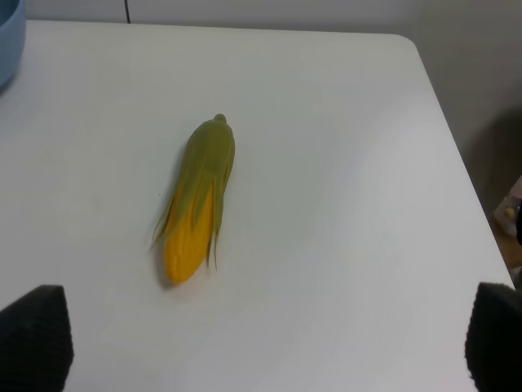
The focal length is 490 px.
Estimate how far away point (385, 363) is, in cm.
38.5
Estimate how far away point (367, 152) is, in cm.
53.8
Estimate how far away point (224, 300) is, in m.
0.411
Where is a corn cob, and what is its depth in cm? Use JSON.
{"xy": [198, 198], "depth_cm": 42.0}
